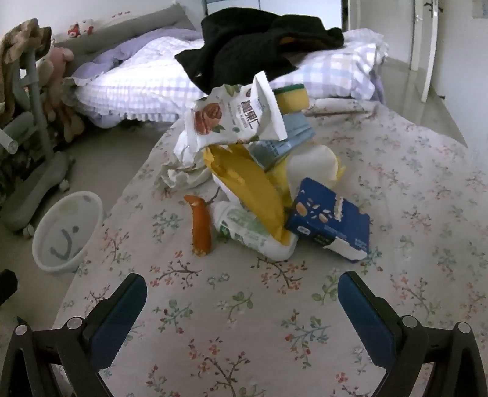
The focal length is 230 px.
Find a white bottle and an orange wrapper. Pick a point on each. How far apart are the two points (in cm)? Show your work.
White bottle: pixel (247, 229), depth ≈ 23.9 cm
Orange wrapper: pixel (201, 226), depth ≈ 24.4 cm
Offset across the image ≈ 5.0 cm
Depth offset = 24.4 - 23.9 = 0.5 cm
Distance = √(offset across the image² + depth offset²) = √(5.0² + 0.5²) = 5.0 cm
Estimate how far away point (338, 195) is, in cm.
24.0
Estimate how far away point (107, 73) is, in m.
0.89
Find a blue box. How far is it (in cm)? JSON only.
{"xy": [329, 217], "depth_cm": 21.7}
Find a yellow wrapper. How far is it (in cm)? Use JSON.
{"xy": [247, 183], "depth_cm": 20.8}
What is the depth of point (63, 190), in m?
0.88
